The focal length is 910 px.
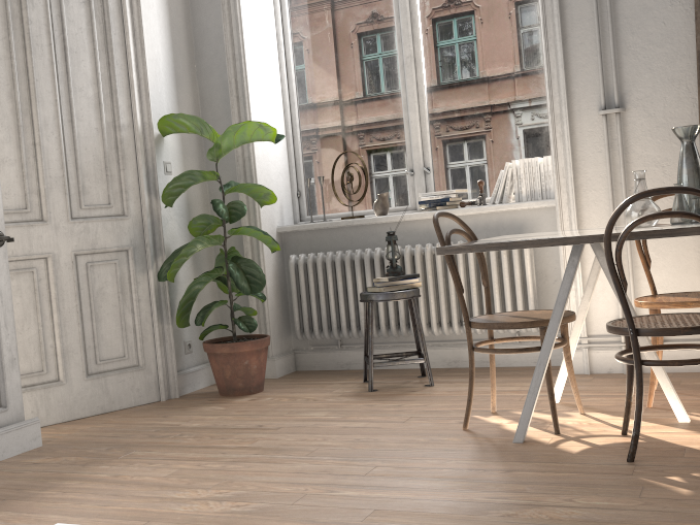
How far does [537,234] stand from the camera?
4.04m

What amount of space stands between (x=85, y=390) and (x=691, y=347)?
3041 millimetres

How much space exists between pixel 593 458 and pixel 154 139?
3.09 metres

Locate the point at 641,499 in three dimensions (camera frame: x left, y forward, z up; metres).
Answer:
(-0.86, 2.78, -0.70)

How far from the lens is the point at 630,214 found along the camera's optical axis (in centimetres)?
361

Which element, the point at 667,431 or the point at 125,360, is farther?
the point at 125,360

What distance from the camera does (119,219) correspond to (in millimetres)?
5031

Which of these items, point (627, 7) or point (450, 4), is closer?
point (627, 7)

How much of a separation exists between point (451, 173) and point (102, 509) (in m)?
3.30

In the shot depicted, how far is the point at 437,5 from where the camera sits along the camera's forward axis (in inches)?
223

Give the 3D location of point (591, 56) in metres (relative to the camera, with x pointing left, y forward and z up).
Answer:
(-1.25, 4.85, 1.07)

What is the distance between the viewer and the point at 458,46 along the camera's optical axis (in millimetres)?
5628

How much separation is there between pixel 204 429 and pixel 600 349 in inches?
83.6

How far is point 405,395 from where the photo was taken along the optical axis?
4.74m

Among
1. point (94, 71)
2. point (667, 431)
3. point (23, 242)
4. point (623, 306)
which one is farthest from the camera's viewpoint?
point (94, 71)

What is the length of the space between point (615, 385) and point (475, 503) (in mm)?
1950

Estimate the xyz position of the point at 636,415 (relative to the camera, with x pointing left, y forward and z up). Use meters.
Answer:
(-0.97, 3.20, -0.52)

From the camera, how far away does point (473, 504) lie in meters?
2.84

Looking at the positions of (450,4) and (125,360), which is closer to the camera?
(125,360)

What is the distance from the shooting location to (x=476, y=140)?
18.4 feet

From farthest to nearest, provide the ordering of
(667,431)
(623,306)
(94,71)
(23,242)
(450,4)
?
(450,4) > (94,71) > (23,242) > (667,431) > (623,306)

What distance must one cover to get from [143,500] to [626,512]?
5.20 feet

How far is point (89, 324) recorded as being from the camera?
193 inches
